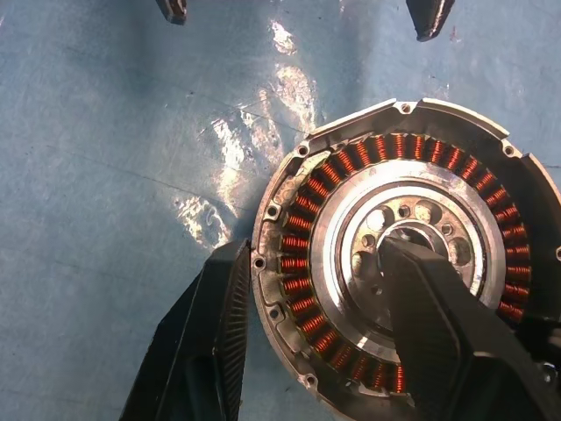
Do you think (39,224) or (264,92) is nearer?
(39,224)

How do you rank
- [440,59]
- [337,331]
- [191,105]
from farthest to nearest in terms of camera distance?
[440,59], [191,105], [337,331]

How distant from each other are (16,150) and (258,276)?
8.5cm

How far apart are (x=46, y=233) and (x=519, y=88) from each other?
208 mm

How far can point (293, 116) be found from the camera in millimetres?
132

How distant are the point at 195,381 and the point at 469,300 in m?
0.054

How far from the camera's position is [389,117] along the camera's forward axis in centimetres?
10.5

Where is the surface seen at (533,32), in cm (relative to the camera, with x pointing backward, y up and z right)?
(-17.4, 9.1, 13.1)

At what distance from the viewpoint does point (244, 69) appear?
12.9cm

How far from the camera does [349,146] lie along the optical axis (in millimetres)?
107

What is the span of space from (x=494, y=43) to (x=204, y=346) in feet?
0.620

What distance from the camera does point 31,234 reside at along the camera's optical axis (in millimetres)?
104

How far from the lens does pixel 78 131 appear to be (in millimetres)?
111

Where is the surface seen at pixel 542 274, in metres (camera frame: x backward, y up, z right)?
(-0.105, -0.020, 0.081)

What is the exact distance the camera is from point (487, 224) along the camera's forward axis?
0.108 m

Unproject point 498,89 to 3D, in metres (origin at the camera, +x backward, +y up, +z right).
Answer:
(-0.161, 0.057, 0.105)

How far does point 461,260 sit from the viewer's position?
10.7 centimetres

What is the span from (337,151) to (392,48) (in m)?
0.073

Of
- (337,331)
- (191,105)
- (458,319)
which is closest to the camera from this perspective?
(458,319)

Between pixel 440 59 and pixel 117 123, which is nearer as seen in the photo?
pixel 117 123

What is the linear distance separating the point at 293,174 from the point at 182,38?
2.62 inches

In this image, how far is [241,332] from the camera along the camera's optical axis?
0.080 meters

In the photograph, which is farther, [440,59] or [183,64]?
[440,59]
